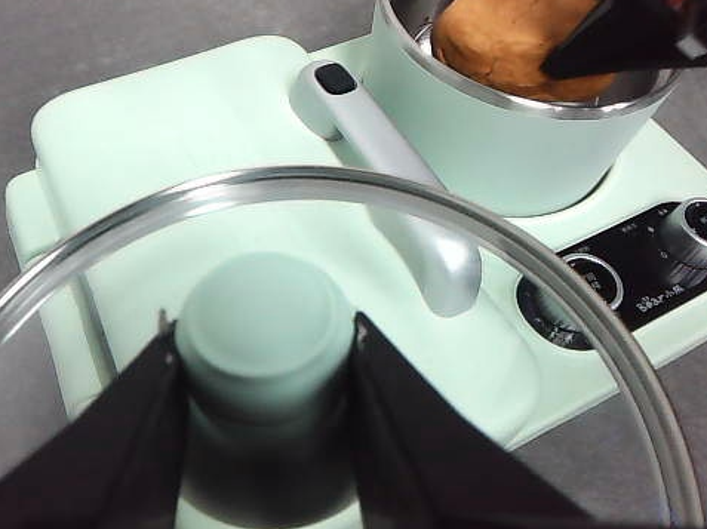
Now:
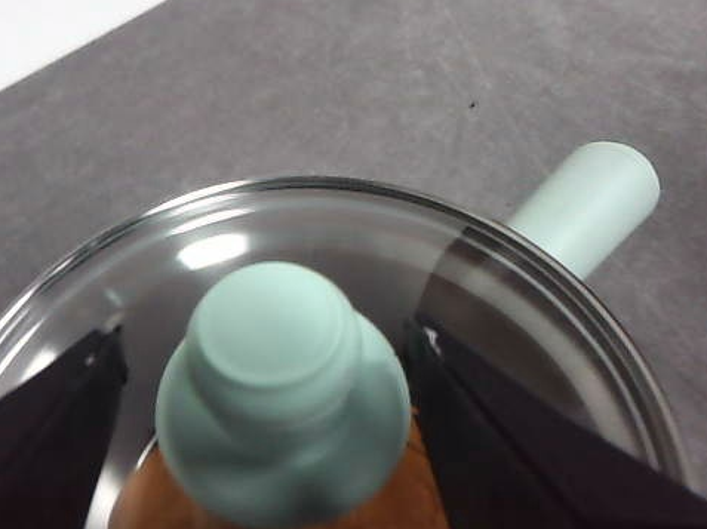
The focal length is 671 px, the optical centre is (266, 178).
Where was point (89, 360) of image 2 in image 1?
on the gripper
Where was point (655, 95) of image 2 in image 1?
out of view
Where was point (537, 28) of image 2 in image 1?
out of view
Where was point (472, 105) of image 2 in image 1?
out of view
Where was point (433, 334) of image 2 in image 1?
on the gripper
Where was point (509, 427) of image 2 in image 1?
on the gripper
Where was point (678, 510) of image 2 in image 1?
on the gripper
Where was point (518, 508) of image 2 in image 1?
on the gripper
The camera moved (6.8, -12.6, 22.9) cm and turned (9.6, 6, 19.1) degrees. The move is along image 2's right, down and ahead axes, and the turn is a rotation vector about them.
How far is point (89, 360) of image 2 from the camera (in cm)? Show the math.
Match in image 1: it moves with the camera, so can't triangulate
Depth ≈ 10.3 cm
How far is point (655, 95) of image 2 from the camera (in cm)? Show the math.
Match in image 1: out of view, so can't triangulate
Depth ≈ 42.9 cm
